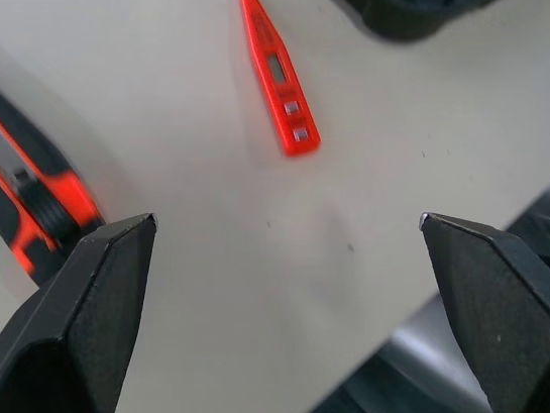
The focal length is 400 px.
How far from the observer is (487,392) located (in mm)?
76

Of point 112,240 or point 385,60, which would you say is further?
point 385,60

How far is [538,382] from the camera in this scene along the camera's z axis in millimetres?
64

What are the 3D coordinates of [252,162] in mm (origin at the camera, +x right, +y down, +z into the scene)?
(-10, -20, 177)

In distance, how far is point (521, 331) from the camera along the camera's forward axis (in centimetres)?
6.7

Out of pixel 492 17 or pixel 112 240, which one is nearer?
pixel 112 240

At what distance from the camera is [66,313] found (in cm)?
5.9

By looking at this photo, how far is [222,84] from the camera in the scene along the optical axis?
0.18 m

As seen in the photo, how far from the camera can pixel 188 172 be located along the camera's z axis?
171mm

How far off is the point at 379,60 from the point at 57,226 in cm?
16.0

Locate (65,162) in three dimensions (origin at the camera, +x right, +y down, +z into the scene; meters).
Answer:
(-0.082, -0.017, 0.153)

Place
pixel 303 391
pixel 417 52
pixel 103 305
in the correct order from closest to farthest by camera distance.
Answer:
pixel 103 305
pixel 303 391
pixel 417 52

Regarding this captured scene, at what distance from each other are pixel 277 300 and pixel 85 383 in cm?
11.2

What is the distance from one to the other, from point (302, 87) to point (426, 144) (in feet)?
0.21

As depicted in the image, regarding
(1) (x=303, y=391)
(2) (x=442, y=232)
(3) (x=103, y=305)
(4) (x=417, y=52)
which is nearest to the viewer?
(3) (x=103, y=305)

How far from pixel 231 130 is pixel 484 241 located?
123 millimetres

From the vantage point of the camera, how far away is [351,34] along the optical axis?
7.64 inches

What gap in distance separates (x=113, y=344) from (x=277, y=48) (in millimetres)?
152

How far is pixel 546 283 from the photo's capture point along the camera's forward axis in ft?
0.22

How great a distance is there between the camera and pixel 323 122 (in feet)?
0.61

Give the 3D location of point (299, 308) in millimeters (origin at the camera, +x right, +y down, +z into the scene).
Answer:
(10, 43, 170)

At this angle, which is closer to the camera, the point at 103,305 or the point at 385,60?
the point at 103,305
